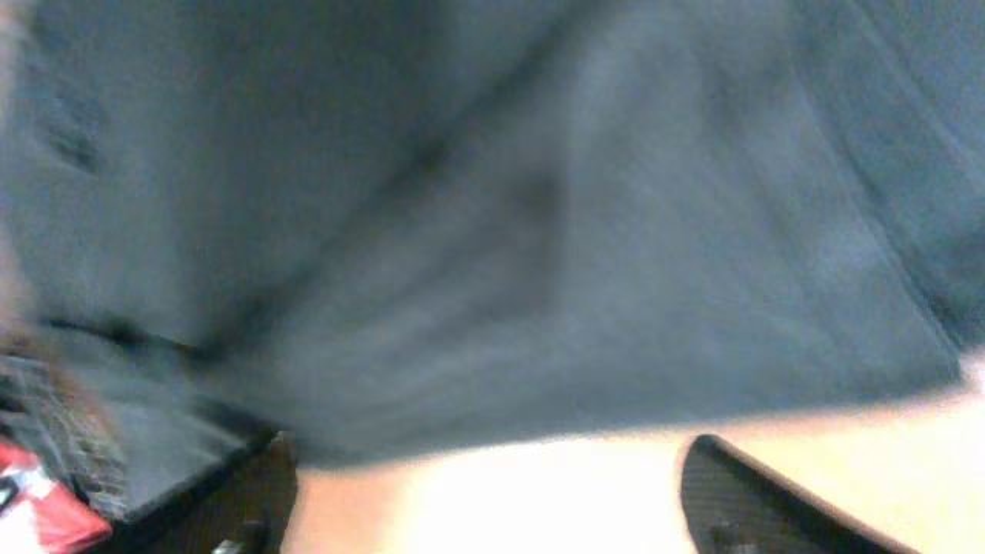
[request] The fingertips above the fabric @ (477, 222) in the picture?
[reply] No.
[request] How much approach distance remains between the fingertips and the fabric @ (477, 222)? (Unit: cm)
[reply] Roughly 14.6cm ahead of the tips.
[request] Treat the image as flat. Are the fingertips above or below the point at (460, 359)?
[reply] In the image, the fingertips are below the point at (460, 359).
